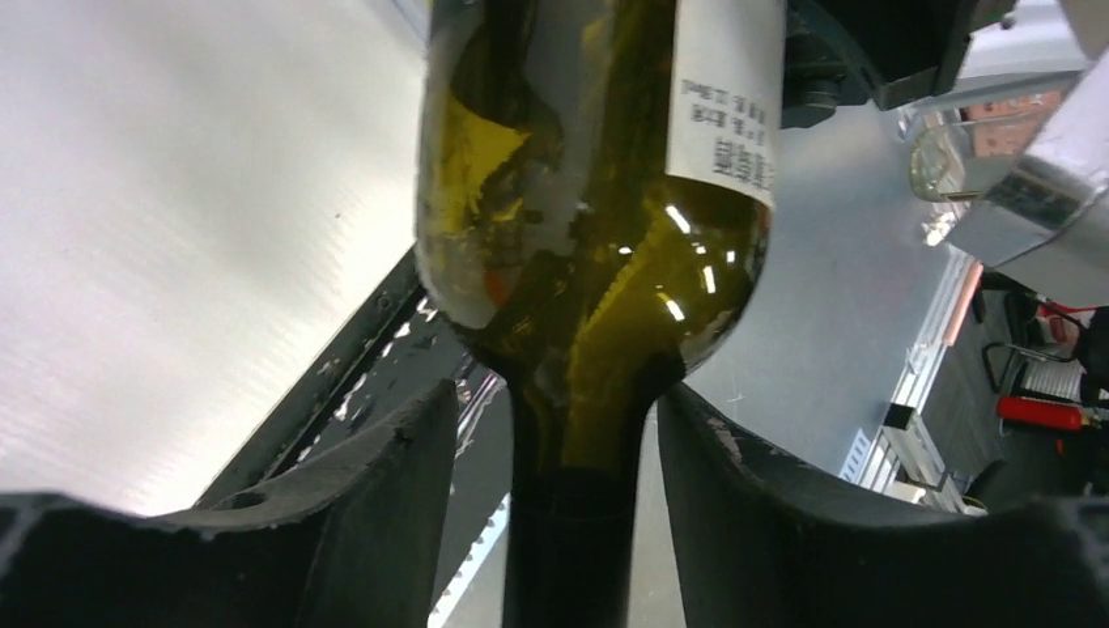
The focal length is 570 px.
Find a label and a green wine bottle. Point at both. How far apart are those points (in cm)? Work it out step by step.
Label: pixel (729, 33), depth ~ 10.0 cm
Green wine bottle: pixel (598, 134), depth ~ 9.4 cm
Gap in the image plane ~ 3.1 cm
Depth gap = 10.0 - 9.4 = 0.6 cm
Distance = sqrt(gap in the image plane**2 + depth gap**2) = sqrt(3.1**2 + 0.6**2) = 3.2 cm
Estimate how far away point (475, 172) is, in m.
0.097
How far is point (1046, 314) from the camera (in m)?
3.199
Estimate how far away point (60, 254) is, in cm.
20.9
